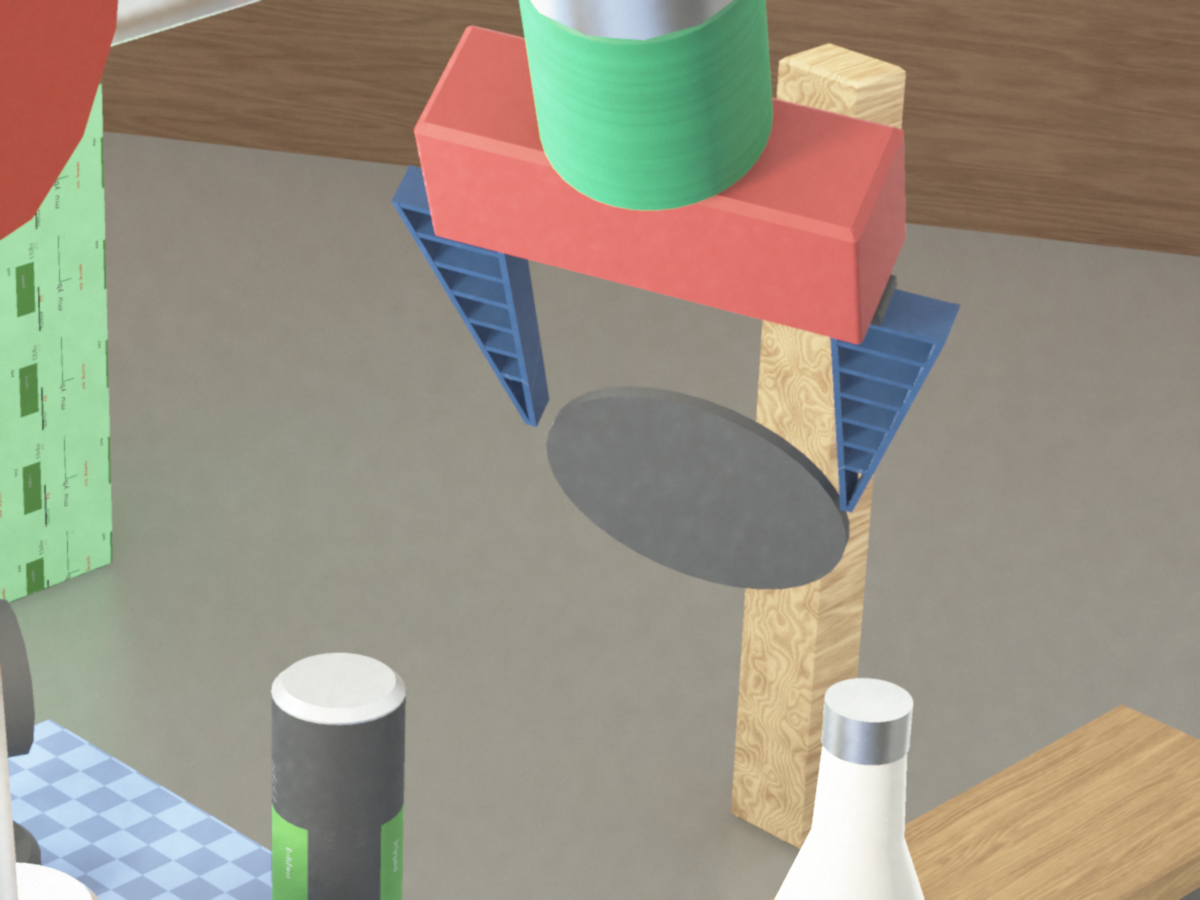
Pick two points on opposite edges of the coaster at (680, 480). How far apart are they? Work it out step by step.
Physical size ≈ 10.2 cm
Endpoints: (550, 428), (845, 546)
Size in pixels = sqrt((845 - 550)^2 + (546 - 428)^2) = 318 px
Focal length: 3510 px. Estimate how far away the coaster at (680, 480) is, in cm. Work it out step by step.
Distance from the camera = focal length * physical size / size in pixels = 3510 * 10.2 / 318 = 112.6 cm
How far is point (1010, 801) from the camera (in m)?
2.77
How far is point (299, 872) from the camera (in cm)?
140.1
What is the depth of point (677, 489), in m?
1.13
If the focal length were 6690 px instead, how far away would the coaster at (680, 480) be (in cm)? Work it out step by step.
Distance from the camera = focal length * physical size / size in pixels = 6690 * 10.2 / 318 = 214.6 cm
